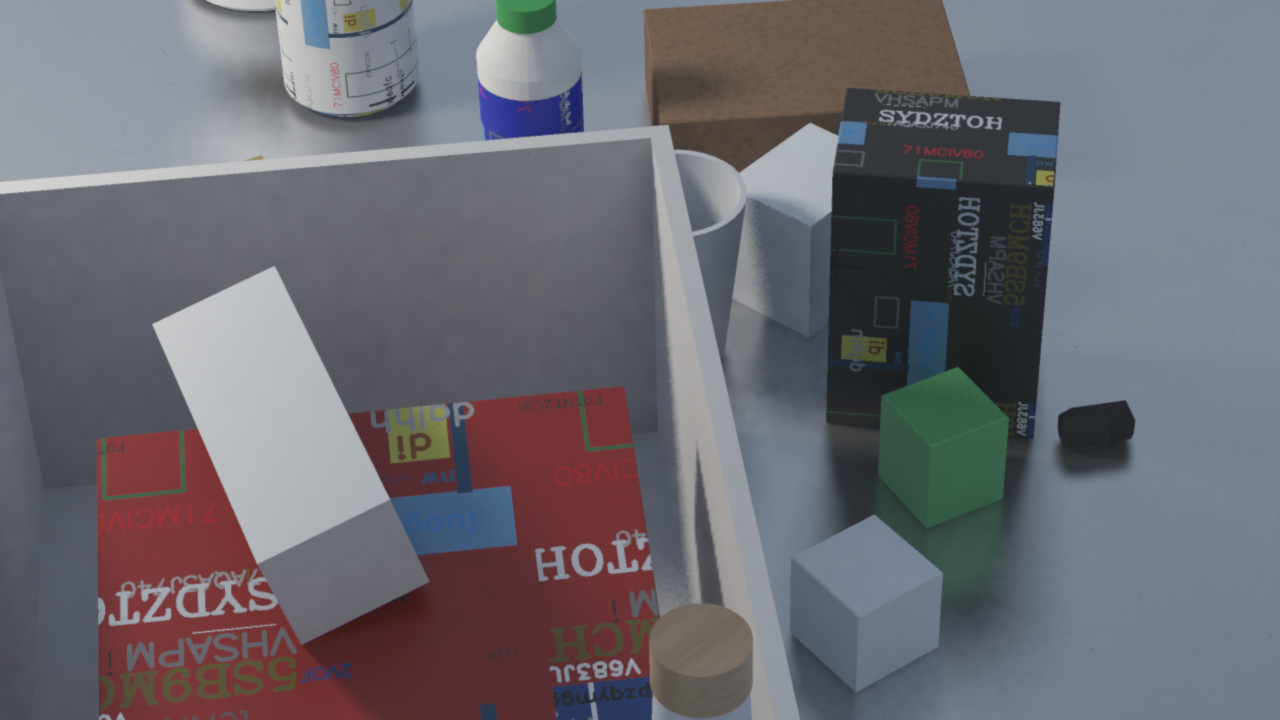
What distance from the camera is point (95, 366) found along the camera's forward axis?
1.321m

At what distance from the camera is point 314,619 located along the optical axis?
3.663ft

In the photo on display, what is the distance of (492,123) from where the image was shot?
59.20 inches

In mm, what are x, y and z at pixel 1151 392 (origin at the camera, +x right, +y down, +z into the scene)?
(241, 15, 1404)

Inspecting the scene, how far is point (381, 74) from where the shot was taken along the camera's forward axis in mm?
1575

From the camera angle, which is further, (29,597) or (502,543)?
(29,597)

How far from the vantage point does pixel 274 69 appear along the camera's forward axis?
5.347 feet

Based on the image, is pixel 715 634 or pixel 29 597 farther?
pixel 29 597

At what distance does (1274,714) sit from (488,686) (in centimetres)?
34.8

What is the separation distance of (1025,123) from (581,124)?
28.0 cm

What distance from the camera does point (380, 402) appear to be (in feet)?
4.441

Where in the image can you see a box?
[939, 248]

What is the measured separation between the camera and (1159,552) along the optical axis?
131.9 cm

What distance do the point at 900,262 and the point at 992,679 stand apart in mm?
193

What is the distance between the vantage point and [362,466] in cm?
110.6

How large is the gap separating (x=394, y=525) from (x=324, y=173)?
0.224 metres

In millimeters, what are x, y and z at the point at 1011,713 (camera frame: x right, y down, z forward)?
(156, 148, 1246)

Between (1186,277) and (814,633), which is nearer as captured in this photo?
(814,633)
